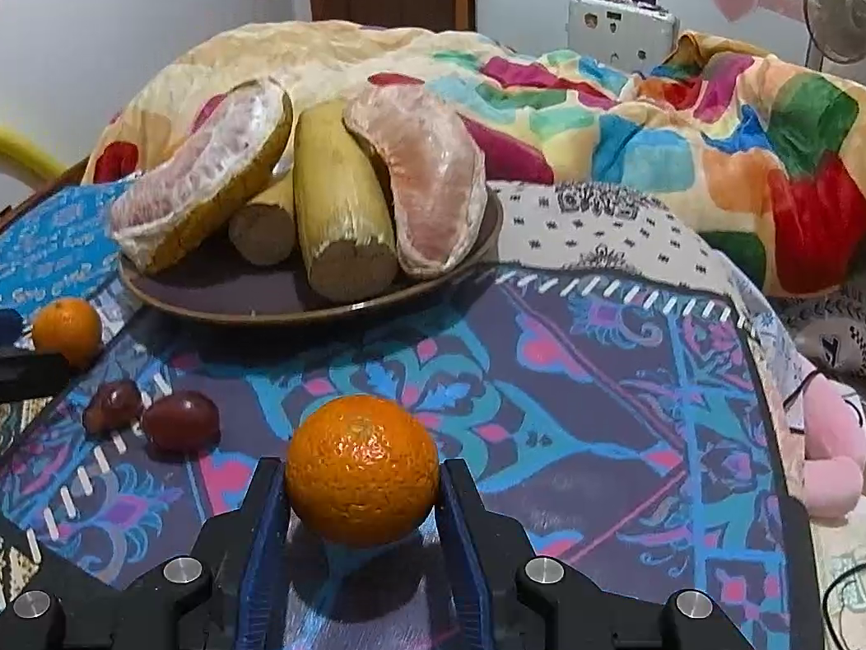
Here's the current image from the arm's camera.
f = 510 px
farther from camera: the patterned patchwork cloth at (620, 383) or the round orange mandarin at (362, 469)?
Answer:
the patterned patchwork cloth
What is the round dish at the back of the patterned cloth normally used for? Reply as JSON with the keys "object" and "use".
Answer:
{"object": "plate", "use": "holding or serving food"}
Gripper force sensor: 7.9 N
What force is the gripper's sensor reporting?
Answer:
The gripper's force sensor is reporting 7.9 N.
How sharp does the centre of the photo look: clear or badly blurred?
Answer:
Fairly clear
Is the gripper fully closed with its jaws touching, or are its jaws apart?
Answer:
Jaws apart, around a fruit
